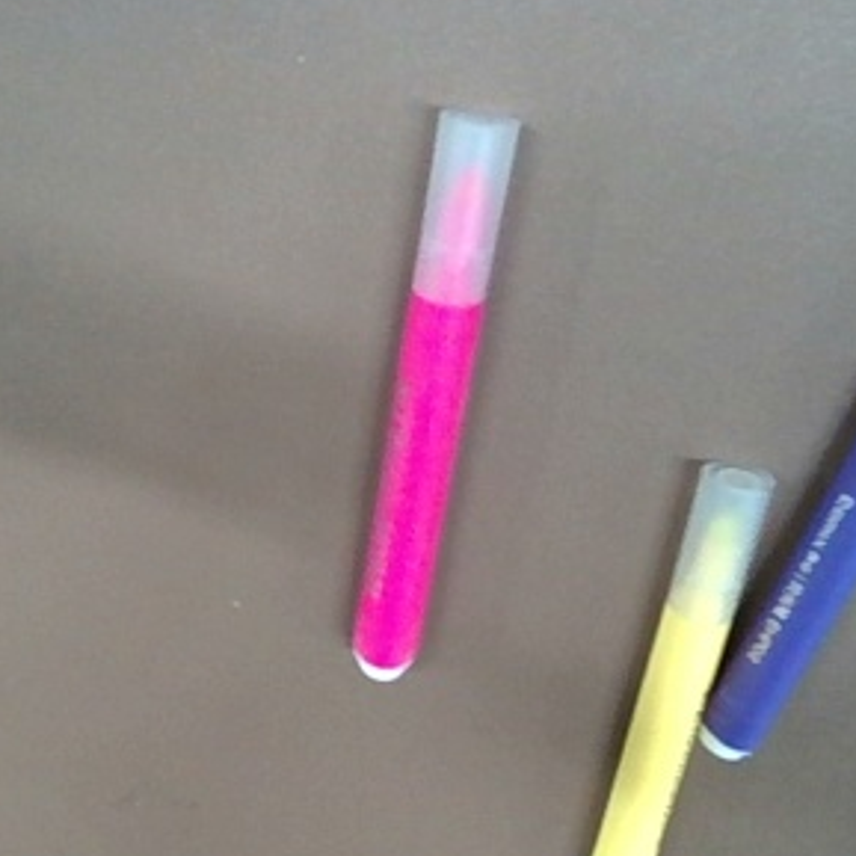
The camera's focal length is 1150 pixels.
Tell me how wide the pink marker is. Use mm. 16 mm.
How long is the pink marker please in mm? 130 mm.
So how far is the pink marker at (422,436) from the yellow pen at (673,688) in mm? 88 mm.
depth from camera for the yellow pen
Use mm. 275 mm.
